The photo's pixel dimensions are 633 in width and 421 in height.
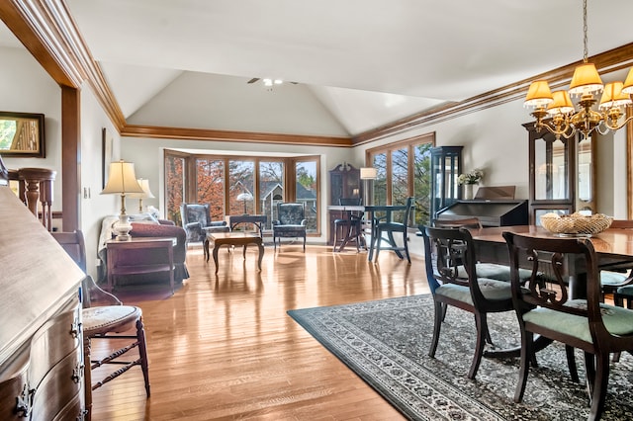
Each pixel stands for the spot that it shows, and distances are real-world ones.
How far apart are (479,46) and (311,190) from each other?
6017 mm

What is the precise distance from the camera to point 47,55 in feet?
9.99

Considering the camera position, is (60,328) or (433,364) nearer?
(60,328)

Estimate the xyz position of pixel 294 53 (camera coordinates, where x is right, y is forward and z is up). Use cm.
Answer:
(-24, 404, 166)

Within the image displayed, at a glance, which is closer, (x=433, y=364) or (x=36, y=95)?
(x=433, y=364)

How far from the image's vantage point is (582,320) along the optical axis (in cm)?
169

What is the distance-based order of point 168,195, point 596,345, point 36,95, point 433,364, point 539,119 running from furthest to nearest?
point 168,195, point 36,95, point 539,119, point 433,364, point 596,345

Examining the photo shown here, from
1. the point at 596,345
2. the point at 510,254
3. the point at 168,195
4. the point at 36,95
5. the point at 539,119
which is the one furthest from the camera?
the point at 168,195

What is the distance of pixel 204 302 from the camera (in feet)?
12.5

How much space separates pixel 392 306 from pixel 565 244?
7.08 feet

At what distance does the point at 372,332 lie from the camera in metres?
2.88

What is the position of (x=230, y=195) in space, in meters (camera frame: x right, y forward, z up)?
(-2.04, 9.11, 0.37)

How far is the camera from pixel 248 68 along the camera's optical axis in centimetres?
448

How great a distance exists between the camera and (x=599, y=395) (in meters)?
1.57

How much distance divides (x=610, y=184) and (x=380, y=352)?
331cm

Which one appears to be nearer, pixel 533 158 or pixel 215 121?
pixel 533 158

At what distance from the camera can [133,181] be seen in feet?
13.3

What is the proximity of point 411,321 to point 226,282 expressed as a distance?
2.54m

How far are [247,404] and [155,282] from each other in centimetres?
333

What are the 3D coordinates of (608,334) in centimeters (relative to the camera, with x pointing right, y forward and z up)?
(119, 155, -50)

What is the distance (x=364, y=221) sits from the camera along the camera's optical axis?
7.96 m

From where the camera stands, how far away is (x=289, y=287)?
448cm

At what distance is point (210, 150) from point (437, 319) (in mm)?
7024
